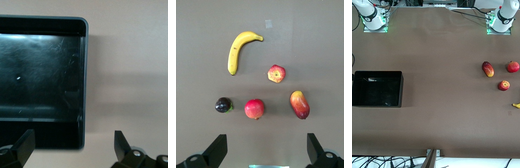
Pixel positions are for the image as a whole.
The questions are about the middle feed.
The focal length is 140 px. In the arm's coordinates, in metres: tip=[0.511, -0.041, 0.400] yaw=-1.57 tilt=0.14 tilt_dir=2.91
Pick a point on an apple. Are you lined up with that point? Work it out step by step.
Apple: at (277, 73)
Where the gripper would land: (276, 81)
Error right in the picture ≈ 0.003 m
Error up in the picture ≈ 0.028 m
Picture right, in the arm's axes = (cos(yaw), sin(yaw)) = (cos(-1.57), sin(-1.57)) = (0.001, -1.000)
Picture up, in the arm's axes = (-sin(yaw), cos(yaw)) = (1.000, 0.001)
Move = error right * picture right + error up * picture up = 0.003 * (0.001, -1.000) + 0.028 * (1.000, 0.001) = (0.028, -0.003) m
Goal = tip + move = (0.511, -0.041) + (0.028, -0.003) = (0.539, -0.044) m
Length of the move = sqrt(0.028^2 + (-0.003)^2) = 0.028 m
Lined up (within 0.02 m)? 0.028 >= 0.02, so no
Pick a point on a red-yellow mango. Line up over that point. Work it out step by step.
Red-yellow mango: at (299, 104)
Where the gripper would land: (276, 81)
Error right in the picture ≈ 0.088 m
Error up in the picture ≈ -0.093 m
Picture right, in the arm's axes = (cos(yaw), sin(yaw)) = (cos(-1.57), sin(-1.57)) = (0.001, -1.000)
Picture up, in the arm's axes = (-sin(yaw), cos(yaw)) = (1.000, 0.001)
Move = error right * picture right + error up * picture up = 0.088 * (0.001, -1.000) + (-0.093) * (1.000, 0.001) = (-0.093, -0.088) m
Goal = tip + move = (0.511, -0.041) + (-0.093, -0.088) = (0.418, -0.129) m
Length of the move = sqrt((-0.093)^2 + (-0.088)^2) = 0.128 m
Lined up already (within 0.02 m)? 0.128 >= 0.02, so no
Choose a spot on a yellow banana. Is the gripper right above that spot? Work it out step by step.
Yellow banana: at (237, 50)
Where the gripper would land: (276, 81)
Error right in the picture ≈ -0.145 m
Error up in the picture ≈ 0.113 m
Picture right, in the arm's axes = (cos(yaw), sin(yaw)) = (cos(-1.57), sin(-1.57)) = (0.001, -1.000)
Picture up, in the arm's axes = (-sin(yaw), cos(yaw)) = (1.000, 0.001)
Move = error right * picture right + error up * picture up = -0.145 * (0.001, -1.000) + 0.113 * (1.000, 0.001) = (0.113, 0.145) m
Goal = tip + move = (0.511, -0.041) + (0.113, 0.145) = (0.624, 0.104) m
Length of the move = sqrt(0.113^2 + 0.145^2) = 0.184 m
Lined up (within 0.02 m)? 0.184 >= 0.02, so no
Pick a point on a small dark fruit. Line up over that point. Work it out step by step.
Small dark fruit: at (223, 105)
Where the gripper would land: (276, 81)
Error right in the picture ≈ -0.214 m
Error up in the picture ≈ -0.098 m
Picture right, in the arm's axes = (cos(yaw), sin(yaw)) = (cos(-1.57), sin(-1.57)) = (0.001, -1.000)
Picture up, in the arm's axes = (-sin(yaw), cos(yaw)) = (1.000, 0.001)
Move = error right * picture right + error up * picture up = -0.214 * (0.001, -1.000) + (-0.098) * (1.000, 0.001) = (-0.098, 0.214) m
Goal = tip + move = (0.511, -0.041) + (-0.098, 0.214) = (0.413, 0.173) m
Length of the move = sqrt((-0.098)^2 + 0.214^2) = 0.235 m
Lined up already (within 0.02 m)? 0.235 >= 0.02, so no
